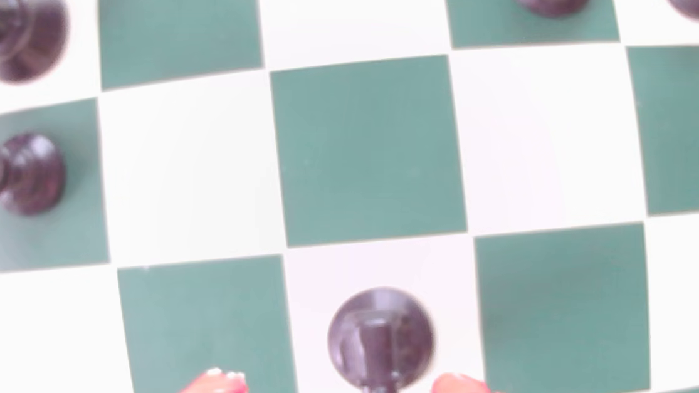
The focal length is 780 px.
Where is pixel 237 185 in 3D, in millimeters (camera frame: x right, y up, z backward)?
(-23, 2, -158)

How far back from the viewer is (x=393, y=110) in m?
0.156

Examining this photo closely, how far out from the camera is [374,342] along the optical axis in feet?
0.404

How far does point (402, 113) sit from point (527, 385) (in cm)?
6.2

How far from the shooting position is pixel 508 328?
0.505ft

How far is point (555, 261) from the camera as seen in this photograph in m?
0.154

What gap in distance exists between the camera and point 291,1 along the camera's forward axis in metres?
0.158

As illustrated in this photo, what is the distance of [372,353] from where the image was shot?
0.123 meters

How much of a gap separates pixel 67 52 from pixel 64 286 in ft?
0.171

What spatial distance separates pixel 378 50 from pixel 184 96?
41 mm

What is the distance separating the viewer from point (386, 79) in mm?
156

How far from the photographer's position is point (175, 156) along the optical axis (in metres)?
0.159

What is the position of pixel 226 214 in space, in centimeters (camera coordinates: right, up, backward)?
(-2.5, -0.3, -15.8)

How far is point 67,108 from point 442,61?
0.082 m

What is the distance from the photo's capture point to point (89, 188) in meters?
0.160

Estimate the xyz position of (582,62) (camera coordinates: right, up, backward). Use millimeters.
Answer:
(48, 29, -154)

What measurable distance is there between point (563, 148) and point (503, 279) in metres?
0.030

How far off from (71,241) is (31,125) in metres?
0.028
